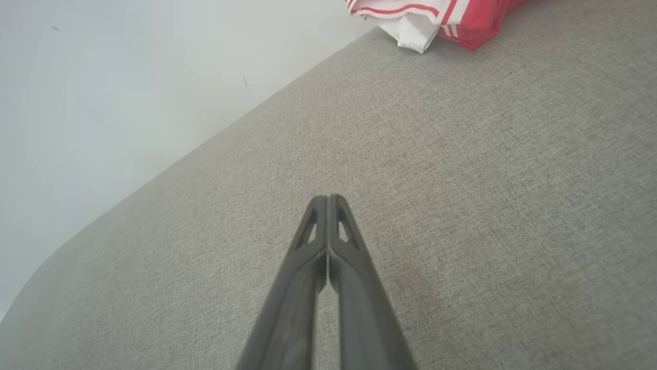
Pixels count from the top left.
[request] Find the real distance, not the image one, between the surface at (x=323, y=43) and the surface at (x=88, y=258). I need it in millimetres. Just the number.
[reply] 499
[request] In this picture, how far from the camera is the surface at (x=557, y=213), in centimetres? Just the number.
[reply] 13.4
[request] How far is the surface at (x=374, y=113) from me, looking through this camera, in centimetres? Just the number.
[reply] 24.9
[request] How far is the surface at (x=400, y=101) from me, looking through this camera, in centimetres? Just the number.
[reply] 24.0
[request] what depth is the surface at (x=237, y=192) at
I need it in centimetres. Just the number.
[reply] 28.1
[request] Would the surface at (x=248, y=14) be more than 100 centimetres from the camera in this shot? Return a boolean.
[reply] False
